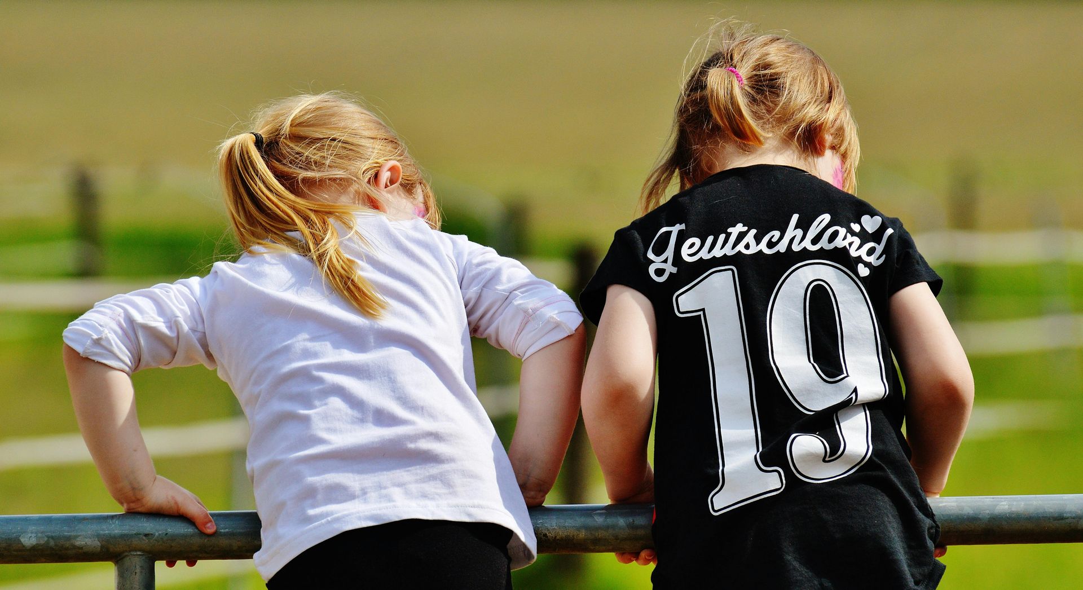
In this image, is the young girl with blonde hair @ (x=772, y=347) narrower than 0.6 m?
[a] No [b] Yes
[b] Yes
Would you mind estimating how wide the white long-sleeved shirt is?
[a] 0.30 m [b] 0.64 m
[a] 0.30 m
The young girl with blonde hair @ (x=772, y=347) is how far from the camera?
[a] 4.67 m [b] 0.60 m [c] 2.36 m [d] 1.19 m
[d] 1.19 m
